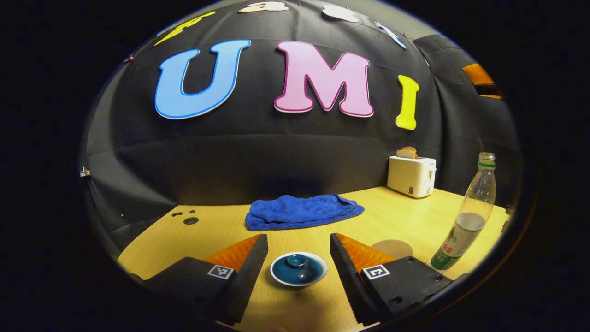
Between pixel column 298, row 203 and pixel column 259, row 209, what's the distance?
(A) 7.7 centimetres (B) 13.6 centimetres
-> B
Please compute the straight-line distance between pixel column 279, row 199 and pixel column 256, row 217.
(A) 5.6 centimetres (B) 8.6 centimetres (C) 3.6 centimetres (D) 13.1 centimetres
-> D
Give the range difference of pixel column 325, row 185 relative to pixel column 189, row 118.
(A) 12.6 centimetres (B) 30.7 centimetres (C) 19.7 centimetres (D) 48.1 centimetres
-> C
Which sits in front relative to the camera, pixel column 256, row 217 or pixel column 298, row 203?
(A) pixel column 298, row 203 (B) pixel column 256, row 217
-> B
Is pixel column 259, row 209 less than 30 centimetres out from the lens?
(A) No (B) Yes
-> A
